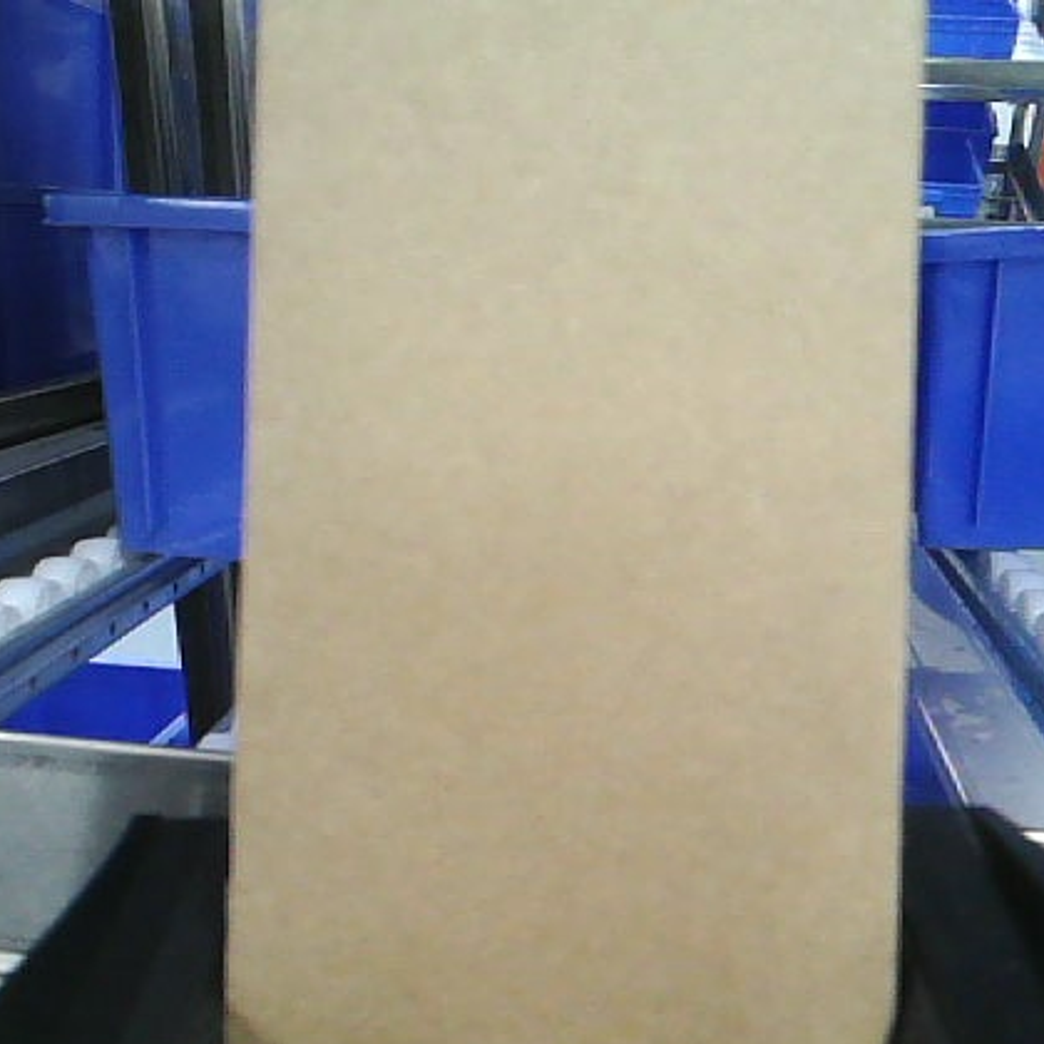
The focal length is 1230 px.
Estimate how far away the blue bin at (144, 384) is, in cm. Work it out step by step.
Actual size ≈ 16.9 cm
Endpoints: (141, 551), (149, 198)
Size in pixels = sqrt((149 - 141)^2 + (551 - 198)^2) = 353 px
Distance = focal length * actual size / size in pixels = 1230 * 16.9 / 353 = 58.9 cm
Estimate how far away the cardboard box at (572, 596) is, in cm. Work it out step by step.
Actual size ≈ 4.8 cm
Endpoints: (243, 586), (906, 607)
Size in pixels = sqrt((906 - 243)^2 + (607 - 586)^2) = 663 px
Distance = focal length * actual size / size in pixels = 1230 * 4.8 / 663 = 8.9 cm
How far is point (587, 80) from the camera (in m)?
0.087
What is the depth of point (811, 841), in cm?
8.8
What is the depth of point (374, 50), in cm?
8.8
